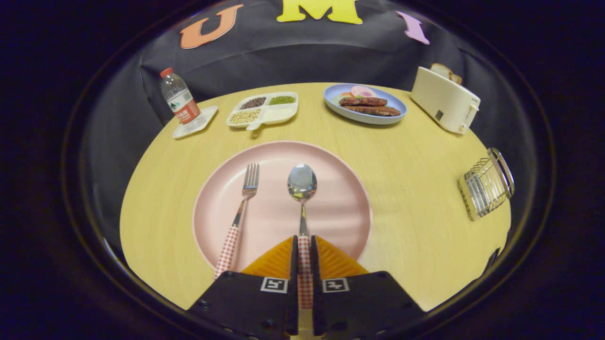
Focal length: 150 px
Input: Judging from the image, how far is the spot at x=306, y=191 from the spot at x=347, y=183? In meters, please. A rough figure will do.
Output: 0.05 m
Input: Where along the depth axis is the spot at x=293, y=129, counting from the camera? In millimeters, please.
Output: 286 mm
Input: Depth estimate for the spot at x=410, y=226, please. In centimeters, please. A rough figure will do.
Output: 16 cm
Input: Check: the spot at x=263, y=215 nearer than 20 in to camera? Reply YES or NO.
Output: YES
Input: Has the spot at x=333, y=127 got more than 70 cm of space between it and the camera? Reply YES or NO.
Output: NO
